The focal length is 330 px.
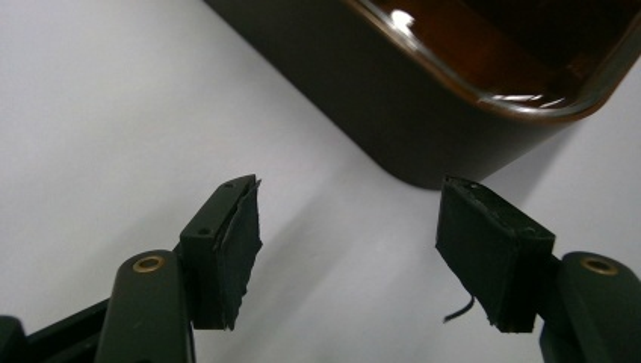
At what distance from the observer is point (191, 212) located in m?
0.141

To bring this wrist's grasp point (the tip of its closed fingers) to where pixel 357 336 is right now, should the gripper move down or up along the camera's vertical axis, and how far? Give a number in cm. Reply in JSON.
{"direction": "down", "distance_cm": 5.5}

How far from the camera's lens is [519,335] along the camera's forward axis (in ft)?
0.466

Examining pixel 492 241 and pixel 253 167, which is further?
pixel 253 167

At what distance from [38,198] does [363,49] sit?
144 millimetres

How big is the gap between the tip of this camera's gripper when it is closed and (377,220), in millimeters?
43

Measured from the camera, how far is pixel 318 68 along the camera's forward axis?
14.5cm

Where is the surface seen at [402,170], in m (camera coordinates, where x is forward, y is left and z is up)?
(0.151, -0.038, 0.005)

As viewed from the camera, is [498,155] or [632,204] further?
[632,204]

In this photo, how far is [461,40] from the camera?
0.655ft

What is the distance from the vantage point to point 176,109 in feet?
0.517

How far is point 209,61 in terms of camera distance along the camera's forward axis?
0.171 m

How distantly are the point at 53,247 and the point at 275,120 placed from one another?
107 millimetres

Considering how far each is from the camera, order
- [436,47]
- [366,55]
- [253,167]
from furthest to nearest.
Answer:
[436,47], [253,167], [366,55]

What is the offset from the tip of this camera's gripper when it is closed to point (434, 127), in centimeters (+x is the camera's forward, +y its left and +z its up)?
(0.5, -3.2, 2.7)

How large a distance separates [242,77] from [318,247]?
95 mm

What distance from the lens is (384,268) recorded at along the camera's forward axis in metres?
0.144

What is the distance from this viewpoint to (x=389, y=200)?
156mm

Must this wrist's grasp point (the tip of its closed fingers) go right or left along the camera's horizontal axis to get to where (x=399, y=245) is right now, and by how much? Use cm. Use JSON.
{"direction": "right", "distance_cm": 2.6}

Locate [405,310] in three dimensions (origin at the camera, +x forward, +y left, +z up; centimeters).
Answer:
(13.9, -3.6, -5.5)

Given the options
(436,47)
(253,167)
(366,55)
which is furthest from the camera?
(436,47)

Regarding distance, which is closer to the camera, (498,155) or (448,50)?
(498,155)

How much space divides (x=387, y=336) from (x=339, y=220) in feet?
0.171

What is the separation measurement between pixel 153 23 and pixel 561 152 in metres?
0.235

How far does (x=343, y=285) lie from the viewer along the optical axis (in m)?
0.139

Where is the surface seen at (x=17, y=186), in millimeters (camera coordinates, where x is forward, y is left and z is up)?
(135, 126, -2)

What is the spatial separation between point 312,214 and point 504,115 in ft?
0.278
